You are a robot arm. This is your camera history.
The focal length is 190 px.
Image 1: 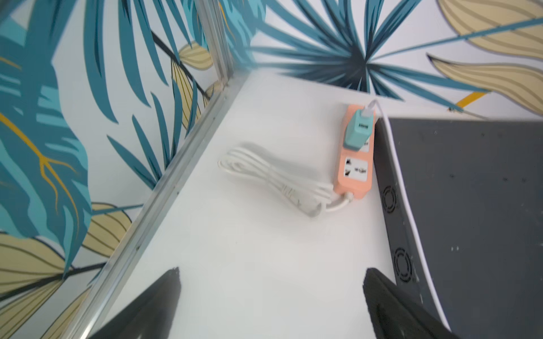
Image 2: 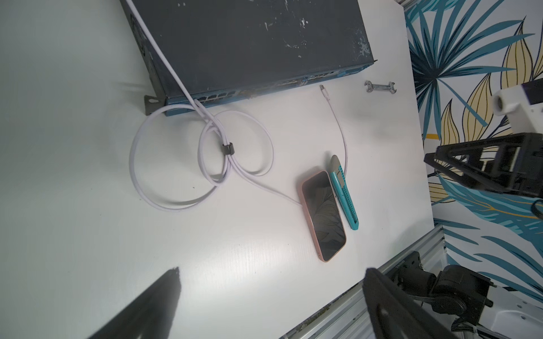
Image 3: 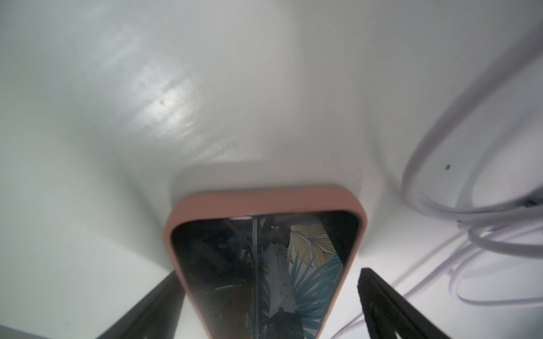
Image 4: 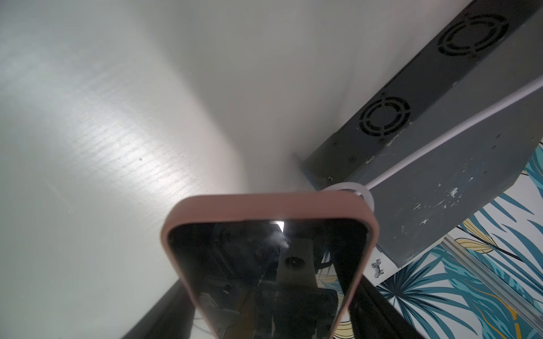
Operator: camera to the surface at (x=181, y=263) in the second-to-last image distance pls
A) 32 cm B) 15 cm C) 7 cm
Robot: C
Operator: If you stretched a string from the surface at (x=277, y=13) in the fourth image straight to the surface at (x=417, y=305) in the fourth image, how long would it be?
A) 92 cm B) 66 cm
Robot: A
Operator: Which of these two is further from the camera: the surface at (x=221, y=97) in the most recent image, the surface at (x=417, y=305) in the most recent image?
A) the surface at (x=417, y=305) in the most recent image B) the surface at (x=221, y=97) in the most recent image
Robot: A
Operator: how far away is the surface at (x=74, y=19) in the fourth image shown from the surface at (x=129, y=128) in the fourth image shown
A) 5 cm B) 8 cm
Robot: A
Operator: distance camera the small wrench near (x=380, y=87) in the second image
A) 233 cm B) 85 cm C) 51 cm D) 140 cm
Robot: C
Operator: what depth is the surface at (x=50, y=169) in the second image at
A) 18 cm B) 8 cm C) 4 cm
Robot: A
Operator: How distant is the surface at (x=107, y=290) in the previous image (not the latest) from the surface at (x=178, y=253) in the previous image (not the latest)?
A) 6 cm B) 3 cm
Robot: A
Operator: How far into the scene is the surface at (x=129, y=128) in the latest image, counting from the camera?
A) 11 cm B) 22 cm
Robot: A
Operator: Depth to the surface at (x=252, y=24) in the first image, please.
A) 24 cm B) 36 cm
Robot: B
